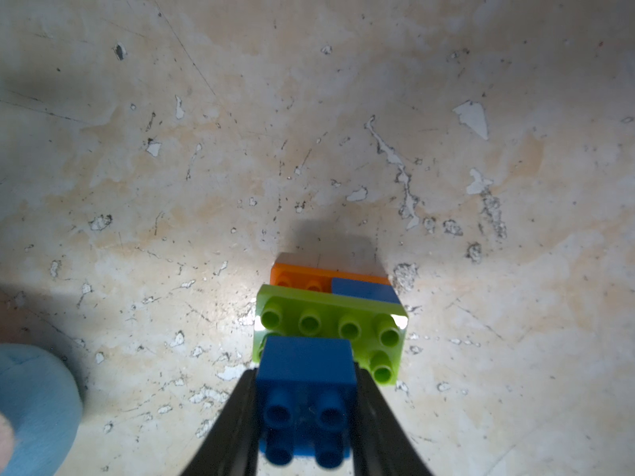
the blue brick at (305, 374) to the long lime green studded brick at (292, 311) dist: 3.1 cm
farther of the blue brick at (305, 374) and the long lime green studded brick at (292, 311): the long lime green studded brick
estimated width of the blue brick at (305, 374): 2.9 cm
